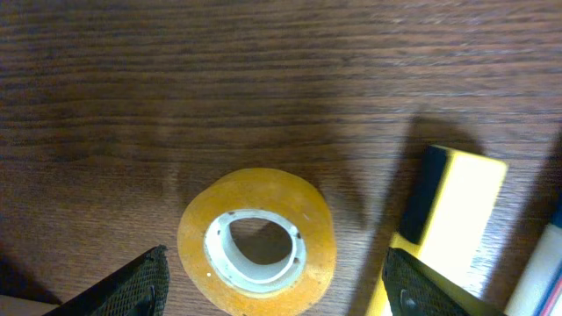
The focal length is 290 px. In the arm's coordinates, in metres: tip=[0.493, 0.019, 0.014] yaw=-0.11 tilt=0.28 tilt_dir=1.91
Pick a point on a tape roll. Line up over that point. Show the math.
Tape roll: pixel (255, 190)
Going straight down, the gripper lands at: (284, 233)
Gap right in the picture ~ -0.009 m
Gap up in the picture ~ 0.023 m
Picture right, in the arm's axes = (cos(yaw), sin(yaw)) = (cos(-0.11), sin(-0.11)) = (0.994, -0.110)
Picture up, in the arm's axes = (-sin(yaw), cos(yaw)) = (0.110, 0.994)
Move = gap right * picture right + gap up * picture up = -0.009 * (0.994, -0.110) + 0.023 * (0.110, 0.994) = (-0.006, 0.024) m
New position = tip + move = (0.493, 0.019) + (-0.006, 0.024) = (0.487, 0.043) m
Length of the move = sqrt((-0.006)**2 + 0.024**2) = 0.025 m
Lined up before moving (within 0.02 m)? 0.025 >= 0.02, so no
